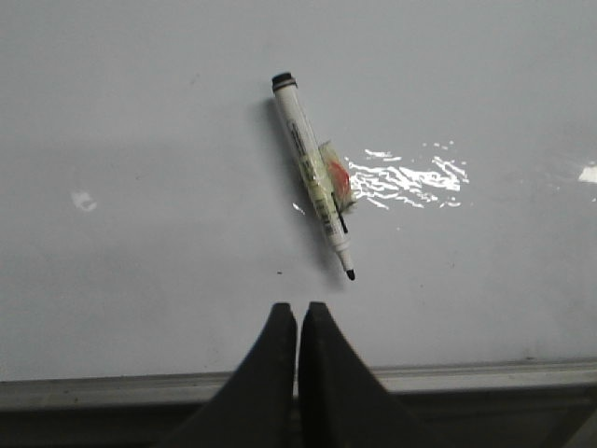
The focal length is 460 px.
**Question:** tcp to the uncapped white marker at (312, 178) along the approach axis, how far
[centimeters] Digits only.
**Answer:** 16.6

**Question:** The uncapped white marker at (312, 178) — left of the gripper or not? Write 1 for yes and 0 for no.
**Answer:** 0

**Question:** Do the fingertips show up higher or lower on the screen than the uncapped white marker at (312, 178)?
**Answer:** lower

